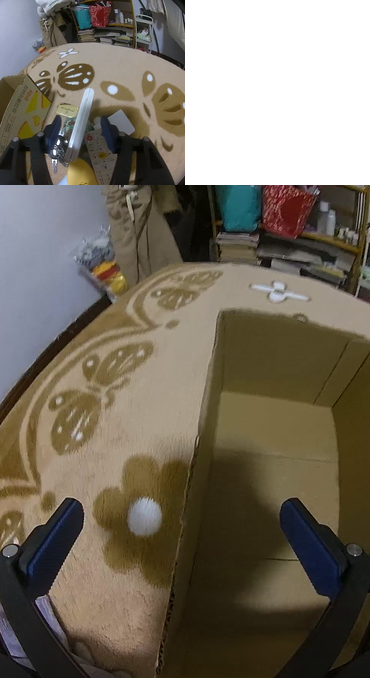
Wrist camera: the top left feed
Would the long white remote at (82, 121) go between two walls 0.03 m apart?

Yes.

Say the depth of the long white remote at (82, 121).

About 4.3 in.

